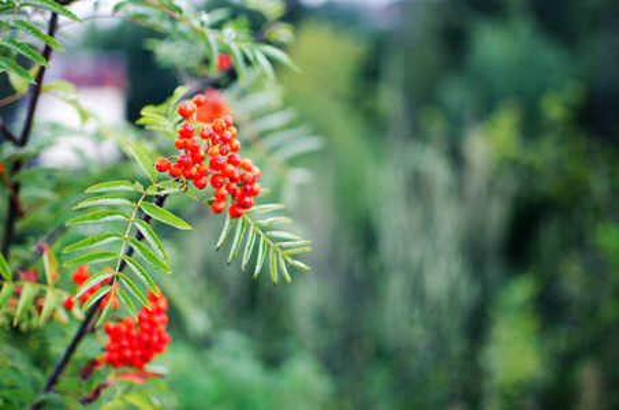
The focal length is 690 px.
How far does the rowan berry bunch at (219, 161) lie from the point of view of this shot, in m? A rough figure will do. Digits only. 0.41
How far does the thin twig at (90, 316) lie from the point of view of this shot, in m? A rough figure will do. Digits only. 0.45
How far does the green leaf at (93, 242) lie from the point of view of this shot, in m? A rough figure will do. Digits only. 0.41
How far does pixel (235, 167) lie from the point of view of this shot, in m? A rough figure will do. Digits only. 0.41
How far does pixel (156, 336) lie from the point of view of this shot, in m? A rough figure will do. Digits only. 0.49
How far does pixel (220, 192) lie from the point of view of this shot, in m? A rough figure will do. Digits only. 0.40
